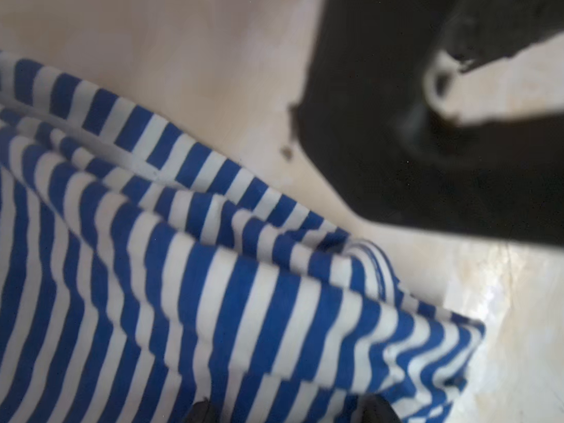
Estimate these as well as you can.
1. Which lies at a shorter distance from the camera: the spot at pixel [268, 168] or the spot at pixel [341, 381]? Format: JSON
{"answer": "spot at pixel [341, 381]"}
2. Where along the depth axis is the tank tops seen at [0, 305], counting from the camera? I need it in metres. Format: JSON
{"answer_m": 0.103}
3. When you look at this photo, can you tell me which of the two, the spot at pixel [133, 51] or the spot at pixel [248, 276], is positioned farther away from the camera that took it? Format: JSON
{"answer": "spot at pixel [133, 51]"}
4. What's the depth of the spot at pixel [364, 276] in this frame? I need it in metres. Format: JSON
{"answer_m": 0.090}
5. Can you measure the spot at pixel [268, 168] to the tank tops seen at [0, 305]? I need it in metres. Format: JSON
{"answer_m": 0.089}
6. I'd like to know the distance between the spot at pixel [237, 338] and the spot at pixel [248, 276]. I need it in metres. Format: JSON
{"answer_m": 0.016}
7. How far off is the spot at pixel [364, 276] from the spot at pixel [133, 51]? I need it in metres. Format: JSON
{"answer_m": 0.092}
